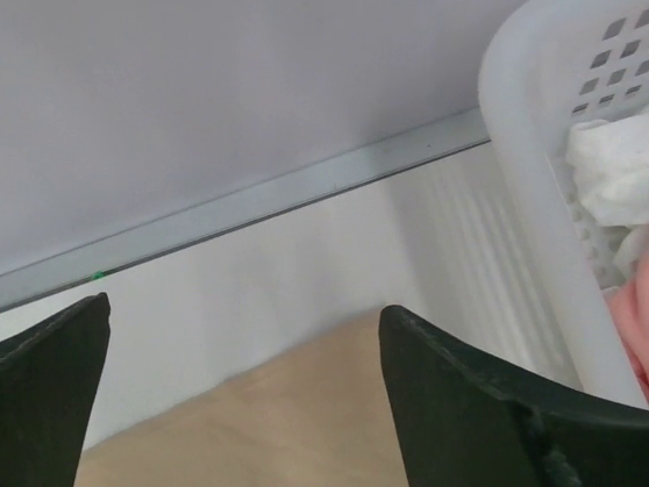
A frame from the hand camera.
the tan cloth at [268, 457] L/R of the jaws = right
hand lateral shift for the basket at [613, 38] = right by 13 centimeters
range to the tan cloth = 26 centimeters
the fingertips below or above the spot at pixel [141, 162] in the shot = below
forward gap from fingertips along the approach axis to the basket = 9 centimeters
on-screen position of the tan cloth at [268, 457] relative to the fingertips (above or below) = below
